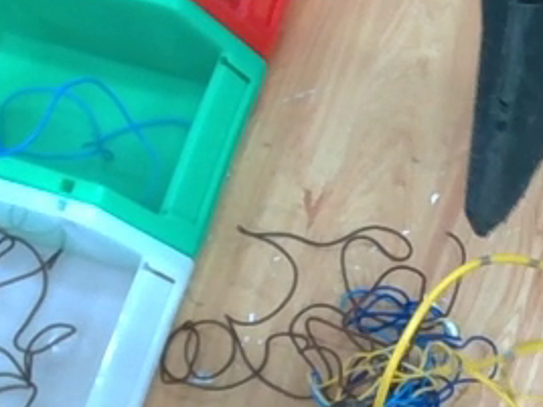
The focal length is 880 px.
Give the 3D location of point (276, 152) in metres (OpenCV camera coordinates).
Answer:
(0.005, -0.028, 0.524)

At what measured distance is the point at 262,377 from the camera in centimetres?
47.5

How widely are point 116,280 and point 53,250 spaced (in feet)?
0.130

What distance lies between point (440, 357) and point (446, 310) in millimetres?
27

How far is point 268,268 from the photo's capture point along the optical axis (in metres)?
0.500

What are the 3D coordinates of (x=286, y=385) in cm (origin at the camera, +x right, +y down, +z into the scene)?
(0.9, 10.0, 47.4)

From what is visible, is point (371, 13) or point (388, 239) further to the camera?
point (371, 13)

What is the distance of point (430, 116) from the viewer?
52.1 cm

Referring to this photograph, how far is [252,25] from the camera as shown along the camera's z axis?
508 millimetres

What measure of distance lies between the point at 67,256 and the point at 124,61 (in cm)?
12.4

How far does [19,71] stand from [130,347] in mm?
202

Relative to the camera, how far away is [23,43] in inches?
22.29

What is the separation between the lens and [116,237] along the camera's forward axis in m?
0.448

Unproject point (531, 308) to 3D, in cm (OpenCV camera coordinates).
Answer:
(14.5, 5.8, 47.2)

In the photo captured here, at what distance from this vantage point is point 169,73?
1.781 ft

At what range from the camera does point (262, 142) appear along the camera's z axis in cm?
52.8

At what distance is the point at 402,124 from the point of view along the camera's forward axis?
52.1 centimetres

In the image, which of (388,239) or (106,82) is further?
(106,82)

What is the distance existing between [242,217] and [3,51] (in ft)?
0.600

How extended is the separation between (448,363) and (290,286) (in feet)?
0.324
